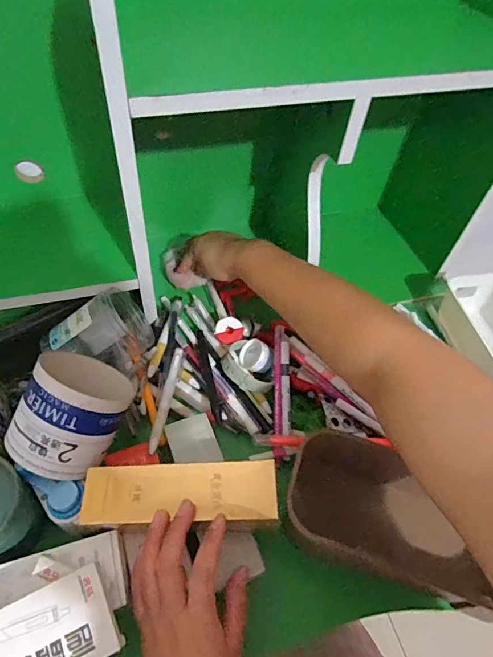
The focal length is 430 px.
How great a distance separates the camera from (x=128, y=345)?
529 millimetres

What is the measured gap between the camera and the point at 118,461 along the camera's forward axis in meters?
0.443

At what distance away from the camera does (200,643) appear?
327mm

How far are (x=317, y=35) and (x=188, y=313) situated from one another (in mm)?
449

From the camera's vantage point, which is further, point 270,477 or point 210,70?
point 210,70

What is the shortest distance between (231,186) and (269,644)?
2.025ft

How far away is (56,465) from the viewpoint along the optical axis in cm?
38.6

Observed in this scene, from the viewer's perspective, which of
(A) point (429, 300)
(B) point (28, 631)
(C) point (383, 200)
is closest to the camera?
(B) point (28, 631)

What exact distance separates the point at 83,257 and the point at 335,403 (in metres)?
0.422

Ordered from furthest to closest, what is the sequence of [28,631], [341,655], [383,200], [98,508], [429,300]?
[383,200]
[429,300]
[341,655]
[98,508]
[28,631]

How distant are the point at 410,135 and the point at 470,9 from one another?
0.170 metres

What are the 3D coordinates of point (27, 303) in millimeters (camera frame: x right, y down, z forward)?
(-264, -30, 508)

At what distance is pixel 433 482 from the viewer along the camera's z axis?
304 mm

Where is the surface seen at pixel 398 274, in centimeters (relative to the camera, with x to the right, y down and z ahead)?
(25.7, -9.2, 74.5)

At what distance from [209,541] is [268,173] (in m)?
0.508

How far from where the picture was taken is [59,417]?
14.71 inches

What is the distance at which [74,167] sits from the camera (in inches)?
21.89

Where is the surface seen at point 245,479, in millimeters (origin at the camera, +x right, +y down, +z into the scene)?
(-1, 135, 384)

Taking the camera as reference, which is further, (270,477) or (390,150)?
(390,150)

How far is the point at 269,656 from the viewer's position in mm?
519

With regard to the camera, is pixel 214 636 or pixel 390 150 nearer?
pixel 214 636

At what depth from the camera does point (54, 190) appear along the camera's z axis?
57.9 cm

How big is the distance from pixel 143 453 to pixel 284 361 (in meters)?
0.189
